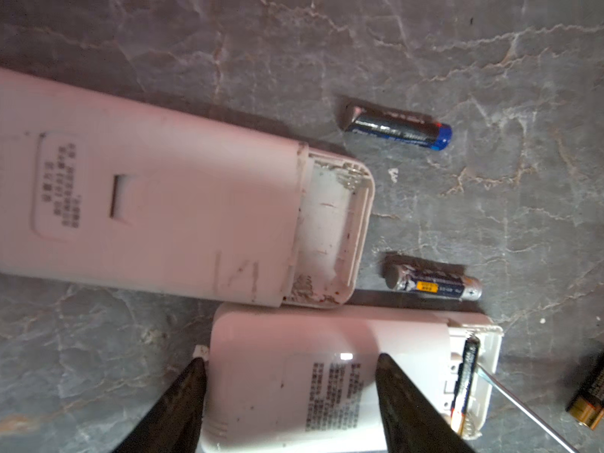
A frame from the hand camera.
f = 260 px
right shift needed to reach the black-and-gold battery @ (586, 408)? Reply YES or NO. YES
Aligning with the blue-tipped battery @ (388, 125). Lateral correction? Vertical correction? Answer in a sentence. The planar move that aligns the end effector with the blue-tipped battery @ (388, 125) is 1.5 inches to the right and 3.0 inches up.
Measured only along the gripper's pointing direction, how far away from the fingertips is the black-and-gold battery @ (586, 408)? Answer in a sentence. The approach depth from the fingertips to the black-and-gold battery @ (586, 408) is about 0.7 inches.
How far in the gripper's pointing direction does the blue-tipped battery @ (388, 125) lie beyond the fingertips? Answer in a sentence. The forward distance from the fingertips along the tool axis to the blue-tipped battery @ (388, 125) is 1.5 inches.
